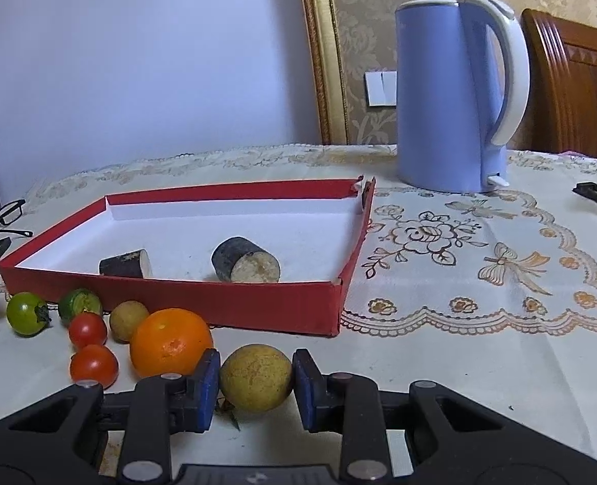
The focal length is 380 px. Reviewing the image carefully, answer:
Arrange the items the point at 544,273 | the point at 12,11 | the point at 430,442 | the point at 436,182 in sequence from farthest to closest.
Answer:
the point at 12,11
the point at 436,182
the point at 544,273
the point at 430,442

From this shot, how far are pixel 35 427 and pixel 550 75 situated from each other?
3.830 ft

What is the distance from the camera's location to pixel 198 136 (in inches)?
41.93

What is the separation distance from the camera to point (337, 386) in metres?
0.097

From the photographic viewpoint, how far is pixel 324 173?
0.531 meters

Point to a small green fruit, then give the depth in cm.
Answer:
[80, 303], 22.3 cm

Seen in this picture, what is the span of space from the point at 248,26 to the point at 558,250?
96.3 centimetres

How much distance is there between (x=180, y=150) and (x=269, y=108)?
295mm

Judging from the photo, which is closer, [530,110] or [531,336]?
[531,336]

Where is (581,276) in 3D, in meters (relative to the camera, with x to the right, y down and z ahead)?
(0.219, 0.021, 0.233)

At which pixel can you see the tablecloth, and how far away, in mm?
(438,335), 200 mm

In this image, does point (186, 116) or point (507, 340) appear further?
point (186, 116)

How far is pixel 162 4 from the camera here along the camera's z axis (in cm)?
90.1

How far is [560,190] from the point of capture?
1.350 ft

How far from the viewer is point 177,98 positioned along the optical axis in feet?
3.347

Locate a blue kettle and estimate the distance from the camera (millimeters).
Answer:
[449,95], 383 millimeters

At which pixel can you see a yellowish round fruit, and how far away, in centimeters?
[255, 376], 11.8 centimeters

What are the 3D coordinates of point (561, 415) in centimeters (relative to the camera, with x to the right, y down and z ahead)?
(12.4, 7.5, 13.2)

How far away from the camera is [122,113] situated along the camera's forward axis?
103.2 centimetres

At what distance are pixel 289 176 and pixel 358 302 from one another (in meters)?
0.330

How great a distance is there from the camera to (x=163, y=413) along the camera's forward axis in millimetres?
72
